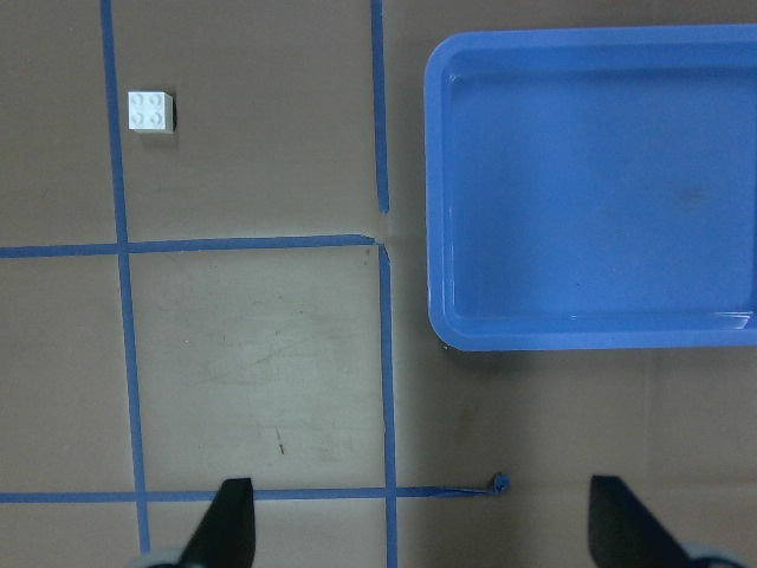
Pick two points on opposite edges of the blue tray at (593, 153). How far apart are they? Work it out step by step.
Physical span ≈ 26.1 cm
Opposite edges: (590, 30), (595, 347)
Apparent span = sqrt((595 - 590)^2 + (347 - 30)^2) = 317 px
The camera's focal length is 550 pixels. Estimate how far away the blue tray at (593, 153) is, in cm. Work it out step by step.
Depth = focal length * physical span / apparent span = 550 * 26.1 / 317 = 45.3 cm
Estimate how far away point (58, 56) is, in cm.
49.2
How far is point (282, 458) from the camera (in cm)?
52.2
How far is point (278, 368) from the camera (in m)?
0.514
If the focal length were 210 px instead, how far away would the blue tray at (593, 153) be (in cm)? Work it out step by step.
Depth = focal length * physical span / apparent span = 210 * 26.1 / 317 = 17.3 cm
